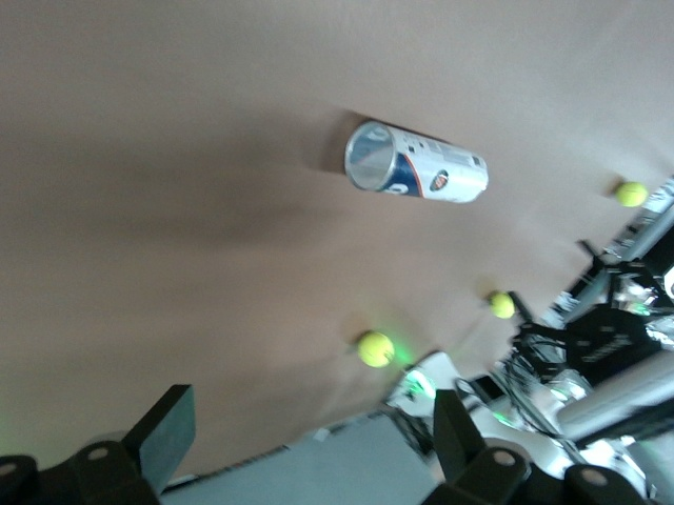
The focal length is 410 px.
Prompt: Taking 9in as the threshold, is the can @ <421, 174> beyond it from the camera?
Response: yep

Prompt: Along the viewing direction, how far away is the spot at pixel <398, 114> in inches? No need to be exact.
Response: 19in

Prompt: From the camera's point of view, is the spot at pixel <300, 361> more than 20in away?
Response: yep

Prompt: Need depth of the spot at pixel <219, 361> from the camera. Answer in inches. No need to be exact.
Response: 24in

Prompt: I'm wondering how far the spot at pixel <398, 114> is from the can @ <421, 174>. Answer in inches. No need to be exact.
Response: 3in

